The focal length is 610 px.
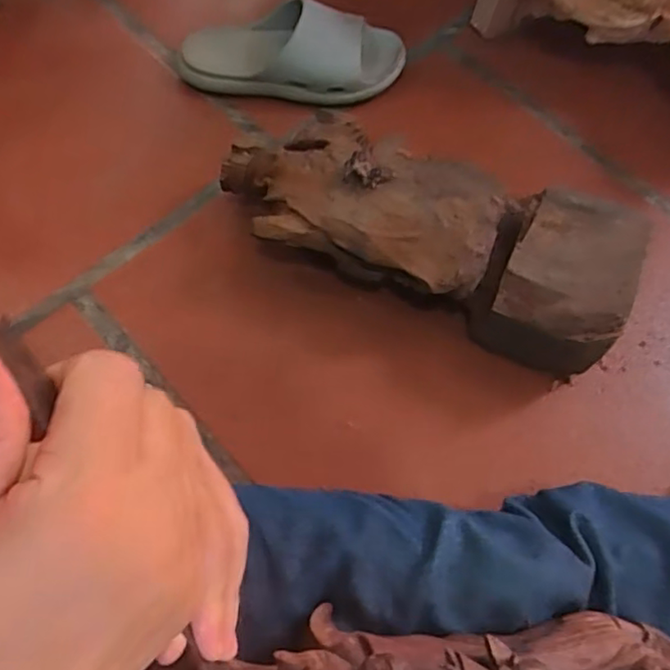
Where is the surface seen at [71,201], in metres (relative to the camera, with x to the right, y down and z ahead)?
(-0.270, -0.137, 0.622)

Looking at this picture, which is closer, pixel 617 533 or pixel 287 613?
pixel 287 613

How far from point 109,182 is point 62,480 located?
0.55 metres

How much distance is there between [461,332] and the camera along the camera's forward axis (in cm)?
57.1

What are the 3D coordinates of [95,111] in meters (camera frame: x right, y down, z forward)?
(-0.266, -0.247, 0.677)

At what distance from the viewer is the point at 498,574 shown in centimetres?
31.2

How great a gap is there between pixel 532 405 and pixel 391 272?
0.17m

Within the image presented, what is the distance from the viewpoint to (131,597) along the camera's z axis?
15.6cm

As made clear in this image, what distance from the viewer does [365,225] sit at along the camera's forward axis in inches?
20.63

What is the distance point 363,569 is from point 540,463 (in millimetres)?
268

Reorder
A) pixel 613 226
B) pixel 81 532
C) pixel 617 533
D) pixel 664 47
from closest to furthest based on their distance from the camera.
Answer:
pixel 81 532 → pixel 617 533 → pixel 613 226 → pixel 664 47

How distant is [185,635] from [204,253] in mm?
432

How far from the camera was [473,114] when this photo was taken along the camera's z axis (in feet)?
2.28

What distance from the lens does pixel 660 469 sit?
52.7 centimetres

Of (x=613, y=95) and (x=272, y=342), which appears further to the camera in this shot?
(x=613, y=95)

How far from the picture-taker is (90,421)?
0.521ft

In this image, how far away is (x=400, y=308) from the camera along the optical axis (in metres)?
0.58

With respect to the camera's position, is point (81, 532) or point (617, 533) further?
point (617, 533)

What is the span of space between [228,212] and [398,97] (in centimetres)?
24.5

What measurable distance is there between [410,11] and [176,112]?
13.48 inches

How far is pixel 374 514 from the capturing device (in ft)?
1.11

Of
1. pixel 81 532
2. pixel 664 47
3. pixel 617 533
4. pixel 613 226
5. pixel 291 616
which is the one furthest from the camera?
pixel 664 47

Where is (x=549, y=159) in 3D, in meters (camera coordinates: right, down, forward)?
(0.232, -0.190, 0.672)
